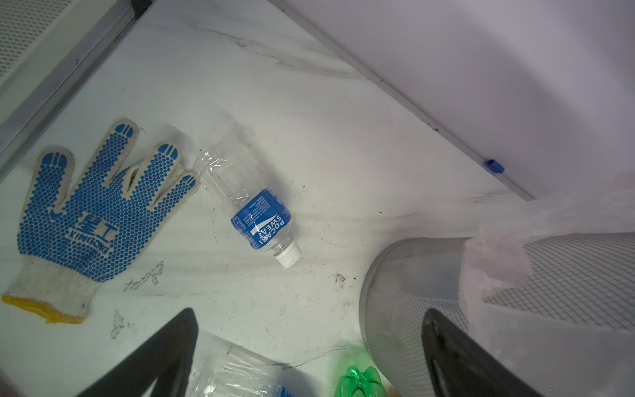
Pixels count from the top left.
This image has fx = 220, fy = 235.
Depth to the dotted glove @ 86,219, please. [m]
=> 0.256 m from the camera.
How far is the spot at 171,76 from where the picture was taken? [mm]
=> That's 305 mm.
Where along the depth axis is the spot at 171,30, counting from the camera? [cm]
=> The spot at 171,30 sits about 31.2 cm away.
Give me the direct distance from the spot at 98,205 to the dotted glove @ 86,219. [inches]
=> That's roughly 0.7 in.
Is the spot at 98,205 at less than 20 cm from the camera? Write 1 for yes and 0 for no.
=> 0
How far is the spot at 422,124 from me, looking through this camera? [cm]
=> 42.0 cm.
